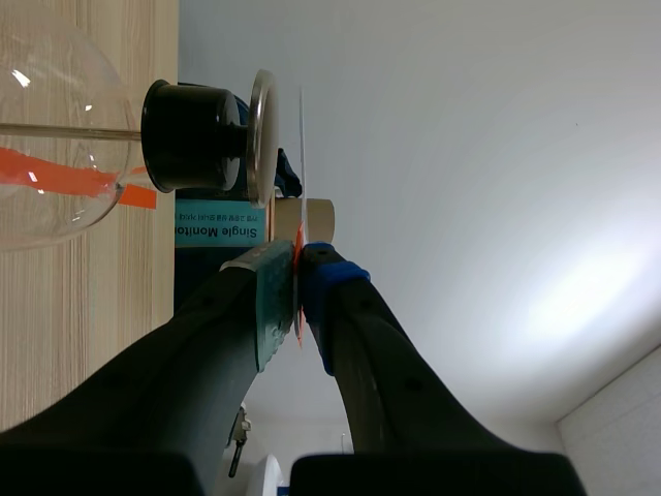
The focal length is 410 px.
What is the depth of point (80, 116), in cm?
12.8
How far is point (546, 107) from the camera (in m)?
0.921
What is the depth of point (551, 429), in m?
2.387
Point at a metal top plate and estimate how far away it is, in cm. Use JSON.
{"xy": [261, 141], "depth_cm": 12.9}
